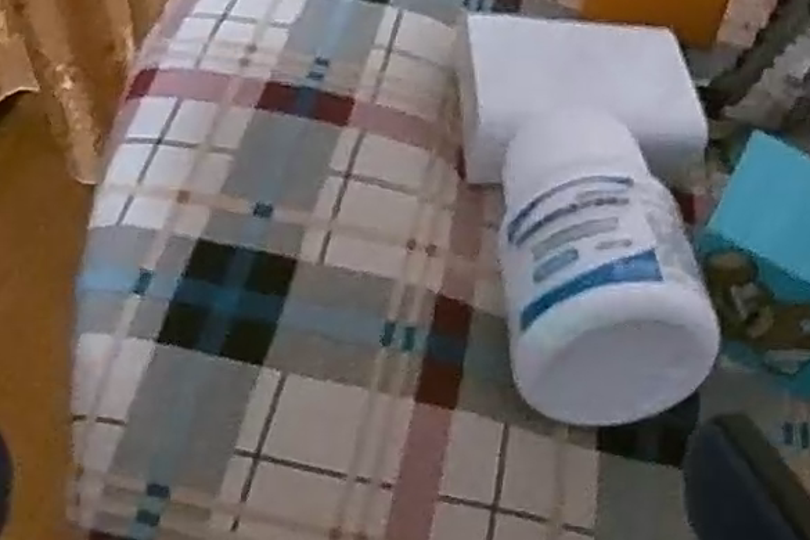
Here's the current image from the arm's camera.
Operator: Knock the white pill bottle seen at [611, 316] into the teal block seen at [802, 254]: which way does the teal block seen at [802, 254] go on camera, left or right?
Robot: right
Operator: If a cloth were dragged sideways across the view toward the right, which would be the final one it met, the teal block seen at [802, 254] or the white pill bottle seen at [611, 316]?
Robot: the teal block
